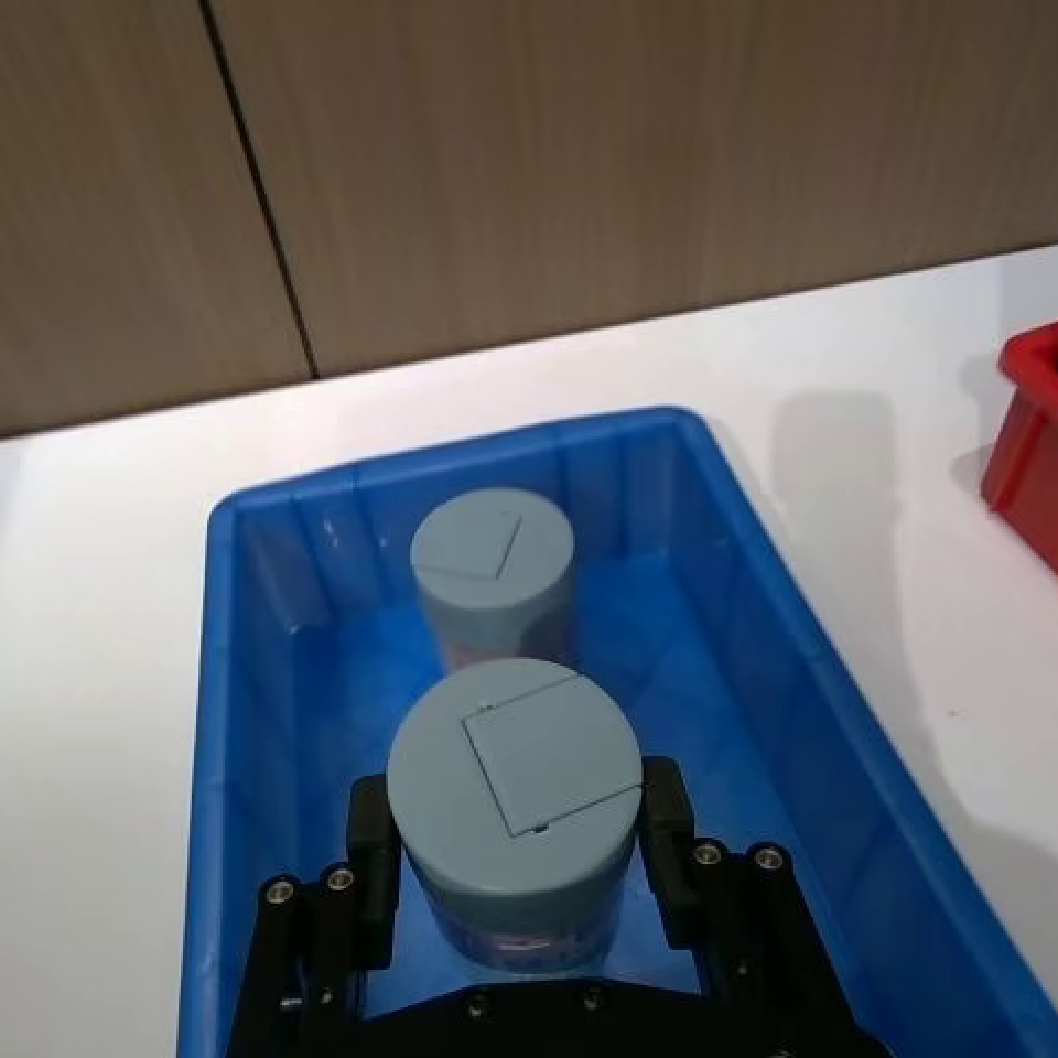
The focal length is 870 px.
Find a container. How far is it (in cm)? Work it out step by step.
Pixel: (514, 761)
Endpoints: (480, 961), (537, 660)
Size in pixels = √((537 − 480)² + (961 − 660)²) = 306 px
Real size ≈ 6.4 cm
Depth = focal length × real size / size in pixels = 870 × 6.4 / 306 = 18.2 cm
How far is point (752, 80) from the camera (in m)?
0.411
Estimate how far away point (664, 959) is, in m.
0.249
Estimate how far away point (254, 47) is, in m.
0.367
